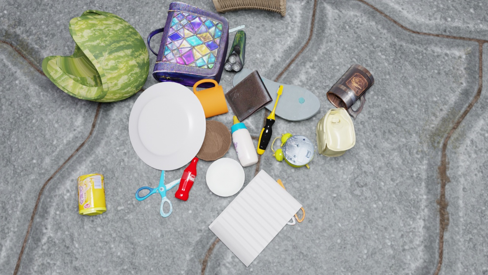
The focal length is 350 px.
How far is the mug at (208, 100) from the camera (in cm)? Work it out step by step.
Edges: (204, 79), (215, 115)
Actual size across the line of sight ≈ 10.6 cm
Apparent size = √((215 − 204)² + (115 − 79)²) = 38 px
Depth = focal length × actual size ÷ apparent size = 350 × 10.6 ÷ 38 = 97.6 cm
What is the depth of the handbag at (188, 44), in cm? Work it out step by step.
Edges: (188, 4), (188, 86)
Actual size across the line of sight ≈ 23.2 cm
Apparent size = 86 − 4 = 82 px
Depth = focal length × actual size ÷ apparent size = 350 × 23.2 ÷ 82 = 99.0 cm
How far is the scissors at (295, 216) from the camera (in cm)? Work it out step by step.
Edges: (279, 178), (290, 225)
Actual size across the line of sight ≈ 12.6 cm
Apparent size = √((290 − 279)² + (225 − 178)²) = 48 px
Depth = focal length × actual size ÷ apparent size = 350 × 12.6 ÷ 48 = 91.9 cm
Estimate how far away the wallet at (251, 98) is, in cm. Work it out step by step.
Edges: (230, 107), (264, 85)
Actual size across the line of sight ≈ 11.4 cm
Apparent size = √((264 − 230)² + (107 − 85)²) = 40 px
Depth = focal length × actual size ÷ apparent size = 350 × 11.4 ÷ 40 = 99.8 cm
